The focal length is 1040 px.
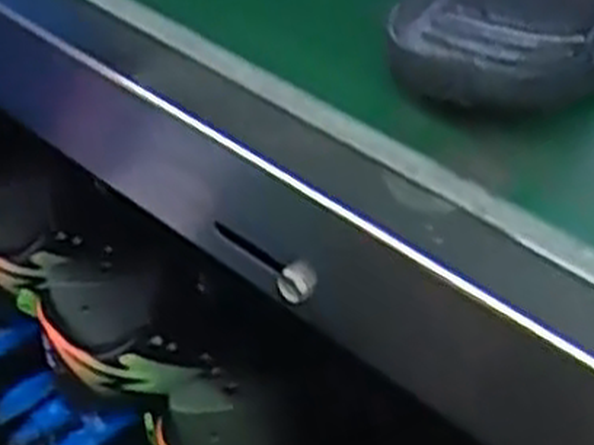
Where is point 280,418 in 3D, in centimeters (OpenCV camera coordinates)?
(-1.1, 13.0, 70.0)

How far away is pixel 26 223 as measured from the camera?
87.8 centimetres

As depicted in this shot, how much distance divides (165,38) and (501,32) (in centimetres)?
16.7

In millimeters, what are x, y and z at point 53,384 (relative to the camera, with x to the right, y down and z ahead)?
(-201, 133, 860)

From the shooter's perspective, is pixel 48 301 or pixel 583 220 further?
pixel 48 301

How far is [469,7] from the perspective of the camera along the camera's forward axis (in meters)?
0.53

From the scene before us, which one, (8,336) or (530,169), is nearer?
(530,169)

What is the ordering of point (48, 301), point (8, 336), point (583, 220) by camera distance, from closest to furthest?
point (583, 220) < point (48, 301) < point (8, 336)

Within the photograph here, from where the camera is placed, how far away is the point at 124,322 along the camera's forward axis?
796mm

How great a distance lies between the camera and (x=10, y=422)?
2.814 feet

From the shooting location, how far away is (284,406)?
695 millimetres

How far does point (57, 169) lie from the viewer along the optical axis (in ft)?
2.73

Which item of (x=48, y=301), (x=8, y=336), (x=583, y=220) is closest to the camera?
(x=583, y=220)

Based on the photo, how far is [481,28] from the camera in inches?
20.13

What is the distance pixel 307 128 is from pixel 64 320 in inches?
15.72

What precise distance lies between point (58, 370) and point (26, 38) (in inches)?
14.11

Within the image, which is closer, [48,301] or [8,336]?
[48,301]

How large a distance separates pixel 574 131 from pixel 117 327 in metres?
0.43

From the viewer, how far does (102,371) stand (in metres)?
0.81

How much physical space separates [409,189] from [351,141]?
0.125ft

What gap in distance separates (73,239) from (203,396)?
233 millimetres

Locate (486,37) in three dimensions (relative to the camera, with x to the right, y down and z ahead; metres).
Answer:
(0.093, -0.091, 0.503)

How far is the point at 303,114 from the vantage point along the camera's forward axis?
466 millimetres
